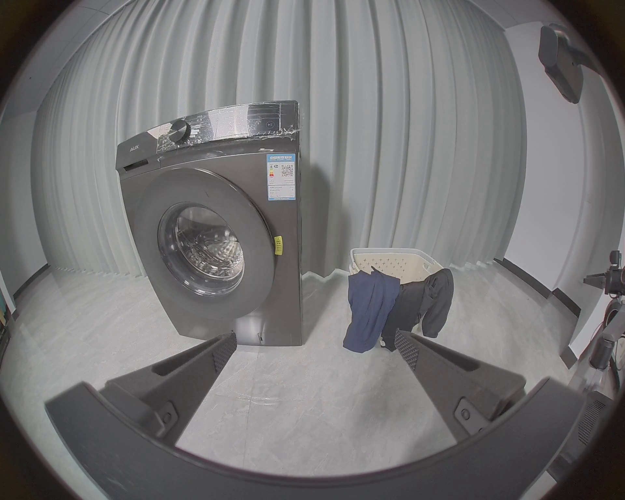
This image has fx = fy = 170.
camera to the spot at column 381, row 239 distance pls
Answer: 42.2 in
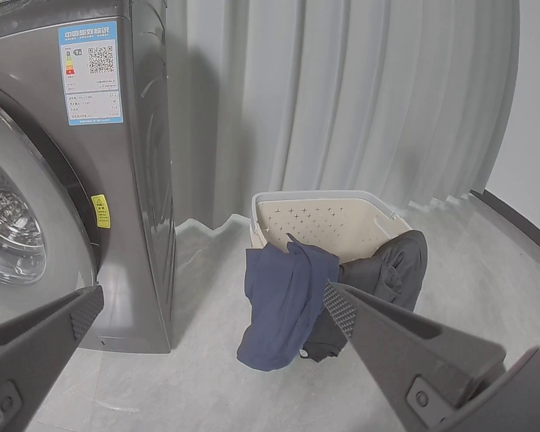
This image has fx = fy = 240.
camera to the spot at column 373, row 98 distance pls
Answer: 34.4 in
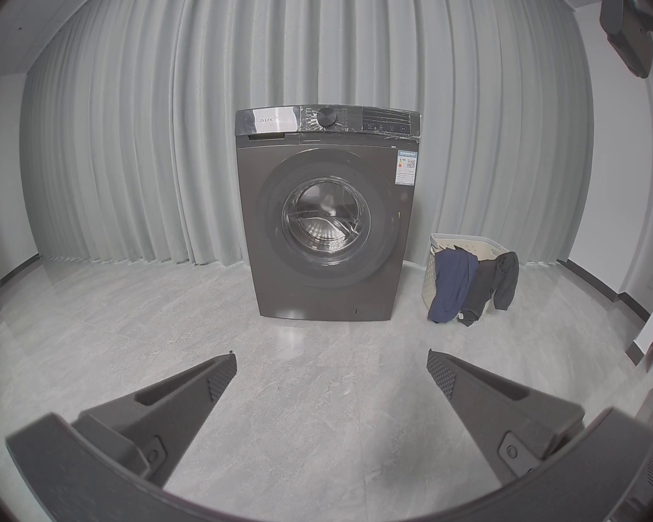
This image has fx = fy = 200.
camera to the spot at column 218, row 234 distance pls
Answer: 48.6 in
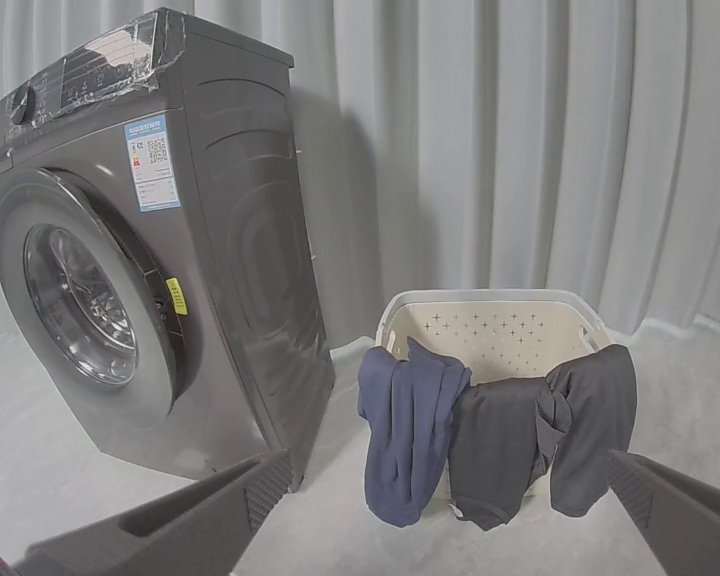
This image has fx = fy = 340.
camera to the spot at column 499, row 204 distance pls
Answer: 34.7 in
